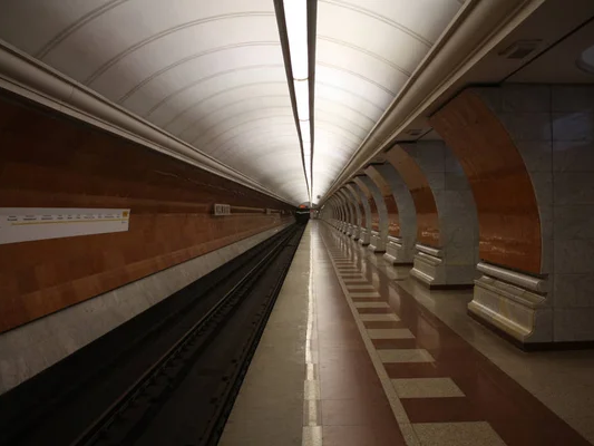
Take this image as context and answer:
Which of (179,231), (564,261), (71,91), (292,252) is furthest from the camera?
(292,252)

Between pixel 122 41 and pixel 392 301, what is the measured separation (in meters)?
6.33

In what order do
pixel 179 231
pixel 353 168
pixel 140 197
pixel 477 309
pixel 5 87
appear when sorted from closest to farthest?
pixel 5 87
pixel 477 309
pixel 140 197
pixel 179 231
pixel 353 168

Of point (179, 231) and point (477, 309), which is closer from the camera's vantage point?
point (477, 309)

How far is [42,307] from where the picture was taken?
5.01m

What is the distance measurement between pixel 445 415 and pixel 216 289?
29.4ft

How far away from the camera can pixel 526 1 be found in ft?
9.94

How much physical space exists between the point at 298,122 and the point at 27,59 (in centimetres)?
642

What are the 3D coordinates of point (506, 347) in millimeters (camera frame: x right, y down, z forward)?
(2758, 1634, 5354)

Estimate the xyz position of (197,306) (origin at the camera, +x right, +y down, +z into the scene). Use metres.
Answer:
(-2.30, 1.93, 9.69)

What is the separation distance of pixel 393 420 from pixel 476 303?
3.87m

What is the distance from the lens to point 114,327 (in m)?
6.34

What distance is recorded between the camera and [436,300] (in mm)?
8167

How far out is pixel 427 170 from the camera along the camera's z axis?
929 cm

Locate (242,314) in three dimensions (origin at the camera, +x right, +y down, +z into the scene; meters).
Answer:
(-1.12, 1.89, 8.54)

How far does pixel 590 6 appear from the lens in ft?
9.93

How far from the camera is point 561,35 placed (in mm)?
3563

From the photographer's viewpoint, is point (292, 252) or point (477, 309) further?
point (292, 252)

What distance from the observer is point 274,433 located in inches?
131

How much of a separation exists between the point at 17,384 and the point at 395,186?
11.2m

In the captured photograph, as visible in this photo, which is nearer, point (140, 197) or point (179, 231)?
point (140, 197)

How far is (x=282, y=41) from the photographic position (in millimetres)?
4980

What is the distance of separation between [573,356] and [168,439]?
4.65m
